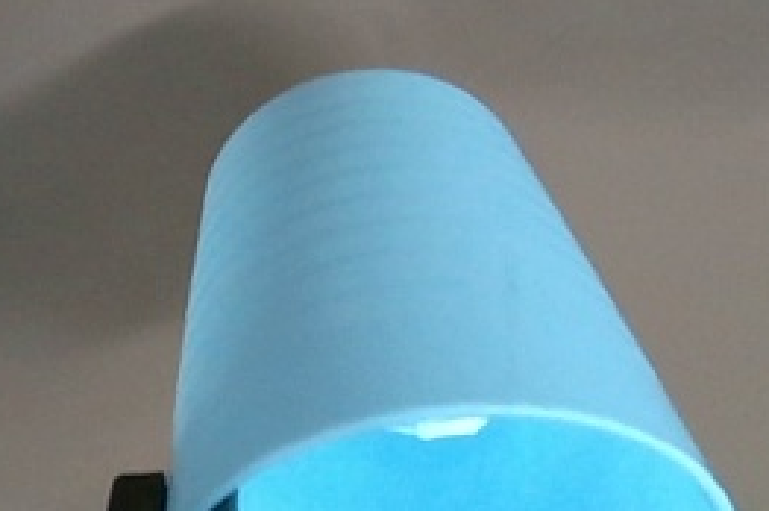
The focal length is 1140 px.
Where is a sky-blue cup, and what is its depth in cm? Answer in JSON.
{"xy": [424, 397], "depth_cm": 13.2}
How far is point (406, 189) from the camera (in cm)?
17.1
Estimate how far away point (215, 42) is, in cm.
26.4
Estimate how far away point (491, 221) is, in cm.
16.7
